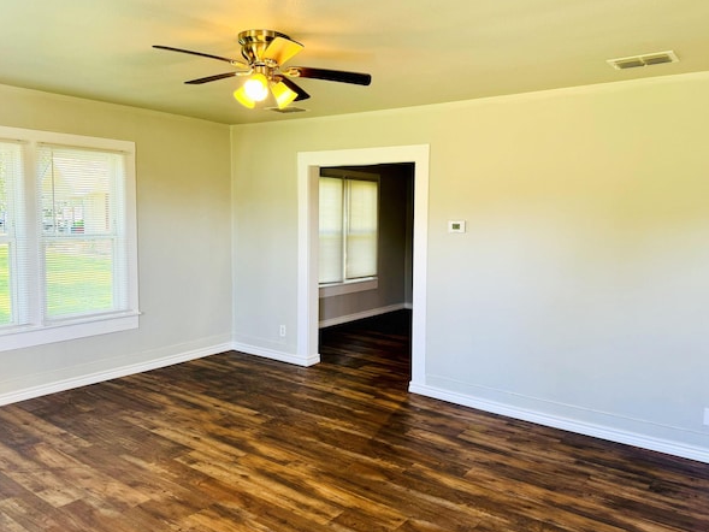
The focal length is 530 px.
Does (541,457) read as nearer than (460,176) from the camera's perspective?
Yes

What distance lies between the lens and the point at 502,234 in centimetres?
412

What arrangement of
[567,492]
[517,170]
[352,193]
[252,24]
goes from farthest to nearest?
[352,193] → [517,170] → [567,492] → [252,24]

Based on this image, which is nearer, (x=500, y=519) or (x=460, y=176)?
(x=500, y=519)

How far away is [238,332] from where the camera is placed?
6.03m

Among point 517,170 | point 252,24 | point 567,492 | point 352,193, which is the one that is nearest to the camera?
point 252,24

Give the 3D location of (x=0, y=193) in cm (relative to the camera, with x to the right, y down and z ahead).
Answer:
(-276, -57, 418)

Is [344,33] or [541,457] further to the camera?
[541,457]

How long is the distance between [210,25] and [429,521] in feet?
8.94

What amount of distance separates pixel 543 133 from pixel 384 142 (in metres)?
1.40

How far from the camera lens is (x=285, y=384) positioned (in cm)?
490

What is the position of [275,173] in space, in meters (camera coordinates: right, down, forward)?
(-0.83, -0.96, 5.54)

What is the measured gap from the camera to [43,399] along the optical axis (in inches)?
175

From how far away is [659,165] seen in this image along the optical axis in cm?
345

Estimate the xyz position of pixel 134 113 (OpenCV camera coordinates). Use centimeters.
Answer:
(-204, -141, 494)

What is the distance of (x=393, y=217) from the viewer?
8385 millimetres

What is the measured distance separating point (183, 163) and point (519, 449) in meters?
4.07

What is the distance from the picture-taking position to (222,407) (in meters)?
4.32

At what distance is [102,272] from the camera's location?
4898 millimetres

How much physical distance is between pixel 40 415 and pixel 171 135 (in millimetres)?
2756

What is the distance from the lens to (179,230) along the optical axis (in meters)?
5.42

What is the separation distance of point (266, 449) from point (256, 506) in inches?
27.3

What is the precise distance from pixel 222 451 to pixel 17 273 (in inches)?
90.5
